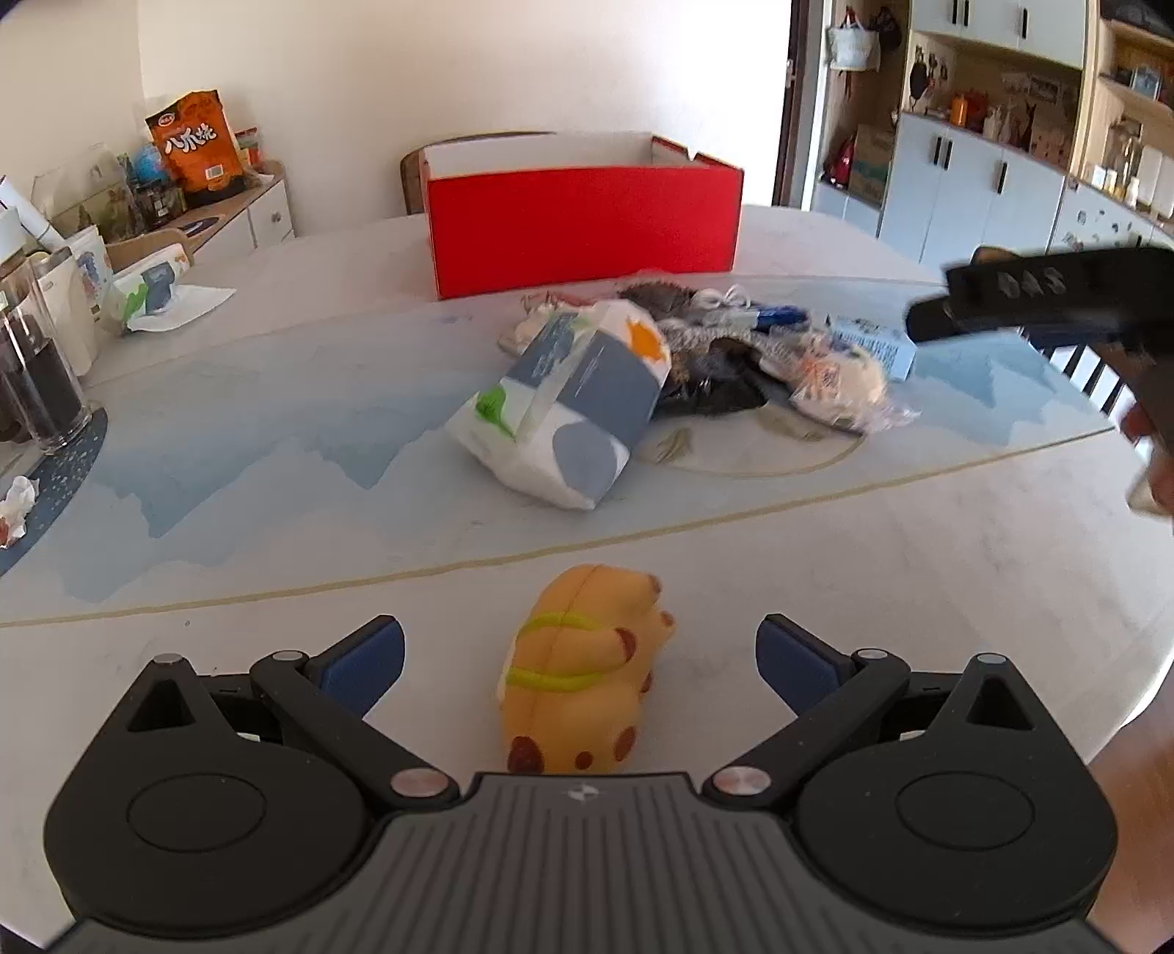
the orange snack bag depth estimate = 0.72m
the tissue pack at pixel (556, 428) width = 0.07m
depth reading for the tissue pack at pixel (556, 428) = 0.24m
